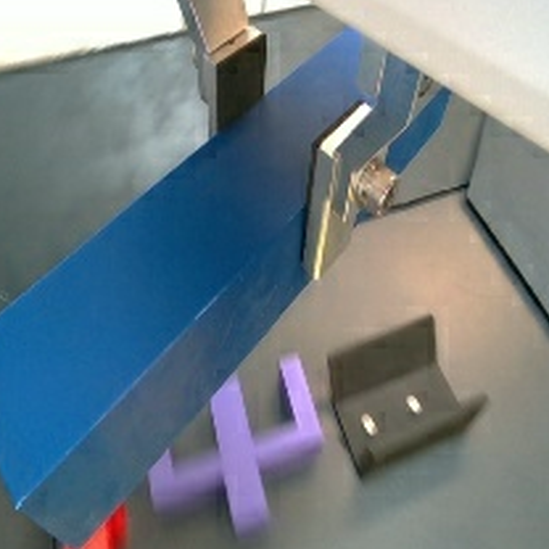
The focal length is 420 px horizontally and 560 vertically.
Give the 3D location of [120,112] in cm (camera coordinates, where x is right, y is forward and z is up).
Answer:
(-17.4, 45.8, 13.7)

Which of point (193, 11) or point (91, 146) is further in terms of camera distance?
point (91, 146)

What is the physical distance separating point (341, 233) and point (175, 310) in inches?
2.37

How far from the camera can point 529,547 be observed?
1.210 ft

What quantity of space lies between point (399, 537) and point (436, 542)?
0.03 meters

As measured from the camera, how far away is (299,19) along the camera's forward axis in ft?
1.68

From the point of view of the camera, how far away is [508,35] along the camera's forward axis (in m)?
0.06

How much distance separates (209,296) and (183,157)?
38.7 centimetres

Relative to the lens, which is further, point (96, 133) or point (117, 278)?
point (96, 133)

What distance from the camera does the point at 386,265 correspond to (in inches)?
20.40

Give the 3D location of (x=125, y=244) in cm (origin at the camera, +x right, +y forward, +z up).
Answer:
(-4.7, 12.7, 0.7)

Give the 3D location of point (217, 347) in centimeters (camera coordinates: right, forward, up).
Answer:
(-1.8, 13.2, -1.8)

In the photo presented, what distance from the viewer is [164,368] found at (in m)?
0.11

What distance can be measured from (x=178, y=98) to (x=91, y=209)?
0.14 metres

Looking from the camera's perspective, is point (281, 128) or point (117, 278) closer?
point (117, 278)

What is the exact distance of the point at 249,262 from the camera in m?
0.13

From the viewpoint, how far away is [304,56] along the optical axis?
1.694ft

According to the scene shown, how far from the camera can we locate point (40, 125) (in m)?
0.43

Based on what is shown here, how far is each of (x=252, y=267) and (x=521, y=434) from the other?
40.4cm

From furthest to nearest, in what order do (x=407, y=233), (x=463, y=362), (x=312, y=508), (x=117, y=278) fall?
(x=407, y=233) > (x=463, y=362) > (x=312, y=508) > (x=117, y=278)

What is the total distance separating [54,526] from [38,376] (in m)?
0.03

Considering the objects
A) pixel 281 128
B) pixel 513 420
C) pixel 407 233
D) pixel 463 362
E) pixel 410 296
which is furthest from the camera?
pixel 407 233

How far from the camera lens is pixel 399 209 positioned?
0.57 metres
